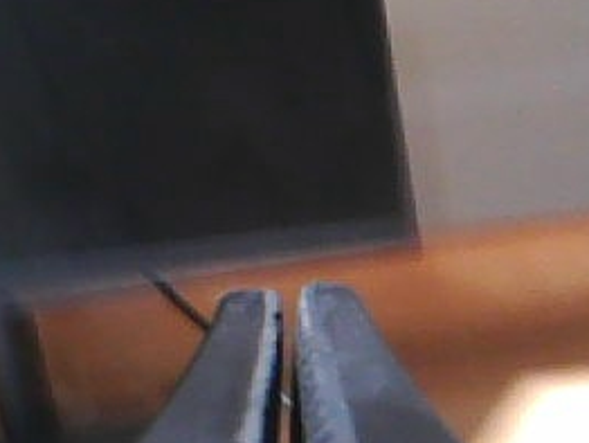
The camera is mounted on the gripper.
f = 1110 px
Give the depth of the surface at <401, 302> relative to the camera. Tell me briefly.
Maybe 81.5 centimeters.

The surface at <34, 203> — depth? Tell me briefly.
Around 60.8 centimeters.

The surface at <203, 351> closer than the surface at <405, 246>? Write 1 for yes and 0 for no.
1

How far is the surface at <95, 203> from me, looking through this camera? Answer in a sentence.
The camera is 60.6 centimeters from the surface at <95, 203>.

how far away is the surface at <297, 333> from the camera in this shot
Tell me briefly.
Somewhere near 10.8 centimeters.

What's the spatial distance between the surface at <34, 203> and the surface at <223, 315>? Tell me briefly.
51.6 centimeters

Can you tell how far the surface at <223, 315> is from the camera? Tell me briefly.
About 10.9 centimeters from the camera.

